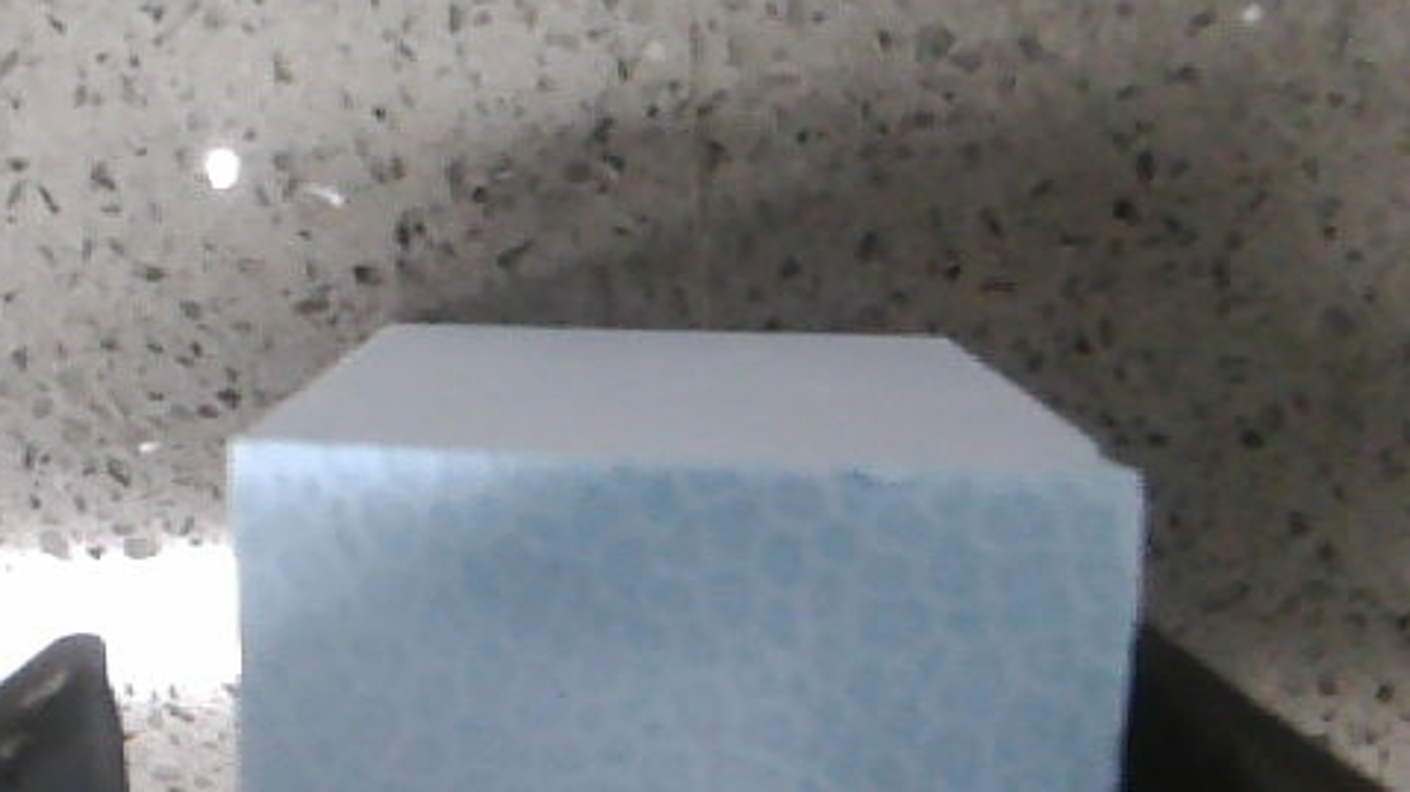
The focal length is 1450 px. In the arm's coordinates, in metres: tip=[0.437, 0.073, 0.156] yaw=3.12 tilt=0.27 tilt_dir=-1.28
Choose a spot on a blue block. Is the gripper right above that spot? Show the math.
Blue block: pixel (690, 663)
Where the gripper would land: (622, 731)
Offset right in the image: about 0.006 m
Offset up in the image: about 0.012 m
Image right, in the arm's axes = (cos(yaw), sin(yaw)) = (cos(3.12), sin(3.12)) = (-1.000, 0.022)
Image up, in the arm's axes = (-sin(yaw), cos(yaw)) = (-0.022, -1.000)
Move = offset right * image right + offset up * image up = 0.006 * (-1.000, 0.022) + 0.012 * (-0.022, -1.000) = (-0.006, -0.012) m
New position = tip + move = (0.437, 0.073) + (-0.006, -0.012) = (0.431, 0.061) m
Length of the move = sqrt((-0.006)^2 + (-0.012)^2) = 0.013 m
Lined up (within 0.02 m)? 0.013 < 0.02, so yes
